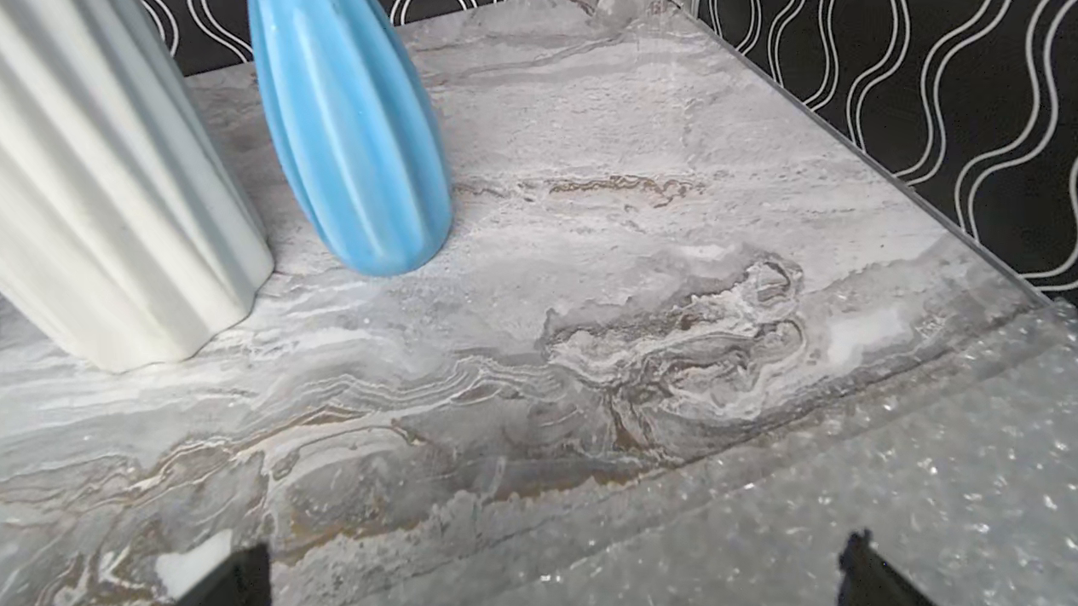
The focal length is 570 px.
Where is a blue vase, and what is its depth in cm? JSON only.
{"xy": [337, 99], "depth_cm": 18.1}
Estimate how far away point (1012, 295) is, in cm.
21.0
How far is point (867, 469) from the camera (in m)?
0.17
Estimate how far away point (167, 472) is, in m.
0.19
